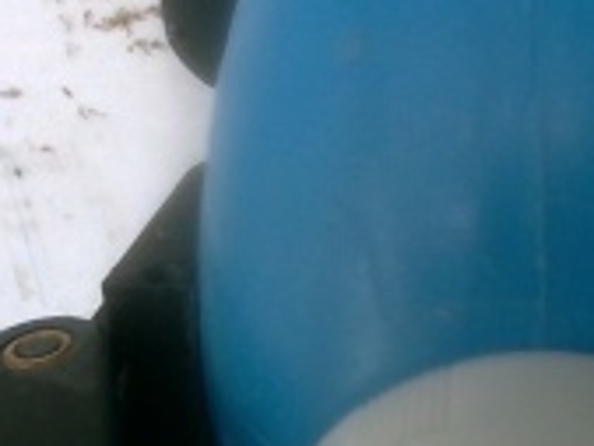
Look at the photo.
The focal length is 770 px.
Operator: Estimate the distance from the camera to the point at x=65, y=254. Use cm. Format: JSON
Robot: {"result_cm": 32.5}
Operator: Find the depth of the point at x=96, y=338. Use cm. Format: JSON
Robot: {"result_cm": 8.0}
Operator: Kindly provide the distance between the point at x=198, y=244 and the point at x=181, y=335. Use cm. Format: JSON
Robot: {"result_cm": 1.0}
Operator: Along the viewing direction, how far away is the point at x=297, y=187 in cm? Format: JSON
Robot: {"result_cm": 7.2}
